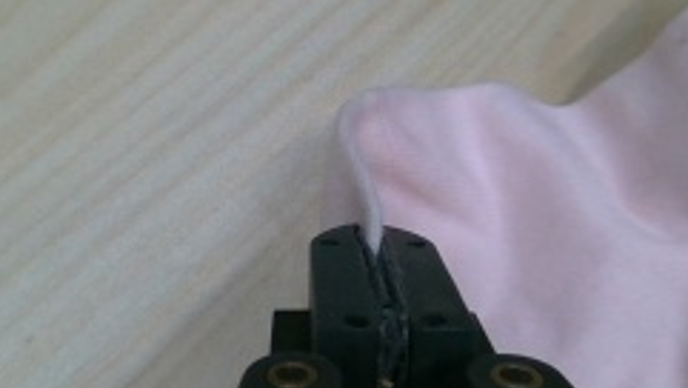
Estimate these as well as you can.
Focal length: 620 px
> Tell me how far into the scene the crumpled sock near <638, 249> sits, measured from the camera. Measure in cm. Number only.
11.5
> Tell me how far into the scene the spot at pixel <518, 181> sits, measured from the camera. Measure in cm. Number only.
12.6
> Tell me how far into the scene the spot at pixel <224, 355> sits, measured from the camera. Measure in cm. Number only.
12.2
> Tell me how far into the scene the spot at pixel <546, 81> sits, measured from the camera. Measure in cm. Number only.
15.3
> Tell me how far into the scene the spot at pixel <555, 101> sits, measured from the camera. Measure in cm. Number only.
14.9
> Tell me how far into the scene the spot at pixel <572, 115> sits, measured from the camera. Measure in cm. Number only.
13.7
